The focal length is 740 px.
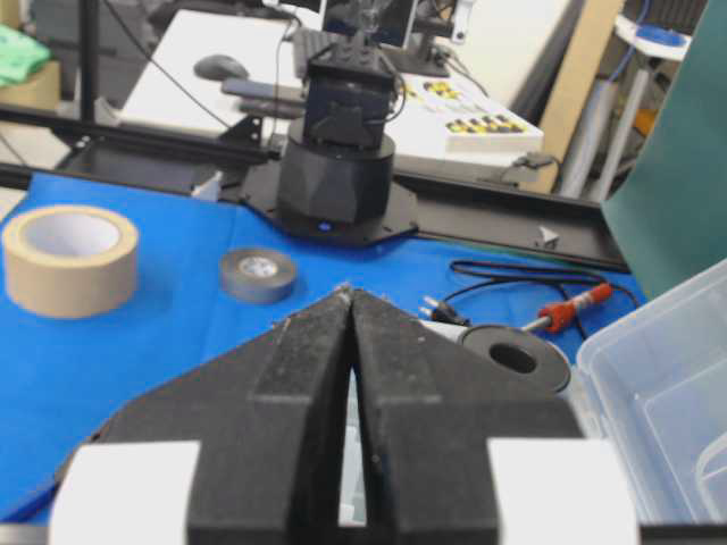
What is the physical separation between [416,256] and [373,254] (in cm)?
4.6

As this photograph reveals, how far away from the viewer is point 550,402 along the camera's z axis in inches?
3.55

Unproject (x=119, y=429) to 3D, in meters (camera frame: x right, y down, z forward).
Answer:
(-0.027, 0.016, 0.082)

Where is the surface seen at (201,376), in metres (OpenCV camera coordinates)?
(-0.022, 0.013, 0.105)

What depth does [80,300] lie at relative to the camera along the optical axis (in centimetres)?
62.3

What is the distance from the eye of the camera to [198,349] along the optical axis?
610 mm

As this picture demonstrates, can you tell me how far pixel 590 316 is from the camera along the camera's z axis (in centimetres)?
70.8

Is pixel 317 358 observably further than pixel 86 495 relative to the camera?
Yes

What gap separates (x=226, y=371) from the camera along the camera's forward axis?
10.5cm

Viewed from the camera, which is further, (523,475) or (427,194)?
(427,194)

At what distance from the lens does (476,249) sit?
804 mm

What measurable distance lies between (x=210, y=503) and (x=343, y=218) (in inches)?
28.35

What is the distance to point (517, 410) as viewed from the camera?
0.088 metres

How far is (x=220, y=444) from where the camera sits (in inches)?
3.21

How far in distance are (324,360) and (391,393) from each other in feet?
0.064

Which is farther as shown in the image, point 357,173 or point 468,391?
point 357,173

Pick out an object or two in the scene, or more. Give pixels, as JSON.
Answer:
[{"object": "mouse", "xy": [223, 68]}]

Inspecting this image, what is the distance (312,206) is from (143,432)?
71.2 cm
